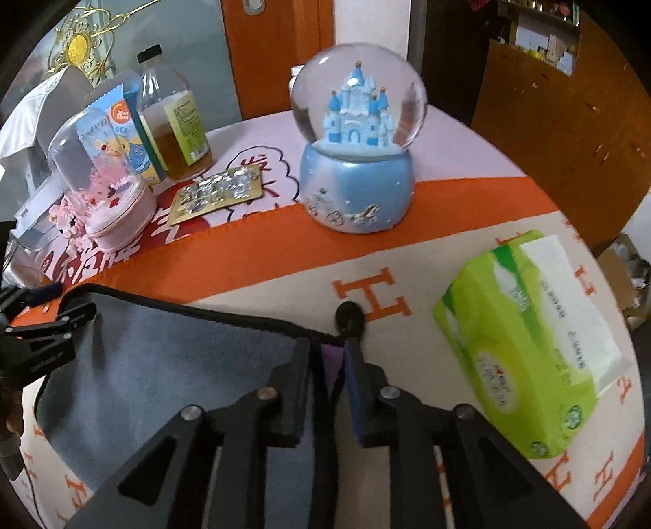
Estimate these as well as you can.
What depth would a depth sensor at the camera report for the spot at pixel (245, 365)? Give it in millimeters. Roughly is fine.
145 mm

How far does the camera sit from the spot at pixel (401, 395)? Give it in millimeters. Roughly is fine.
76 mm

The spot at pixel (370, 405) and the spot at pixel (431, 301): which is further from the camera?
the spot at pixel (431, 301)

Of the spot at pixel (362, 401) and the spot at pixel (499, 417), which sits deeper in the scene?
the spot at pixel (499, 417)

How far is the spot at pixel (534, 269) from me, looking through this camera? Give it in millimeters. Roughly is fine.
110 mm

